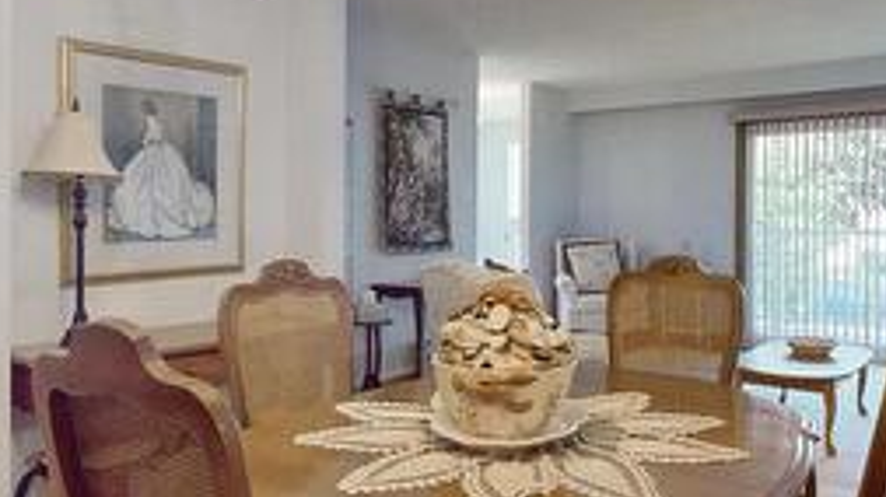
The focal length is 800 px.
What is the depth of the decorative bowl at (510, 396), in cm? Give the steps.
Endpoints: (430, 400), (567, 399)
True size ≈ 24.9 cm
Apparent size = √((567 − 430)² + (400 − 399)²) = 137 px
Distance from the camera = focal length × true size / apparent size = 800 × 24.9 / 137 = 145.4 cm
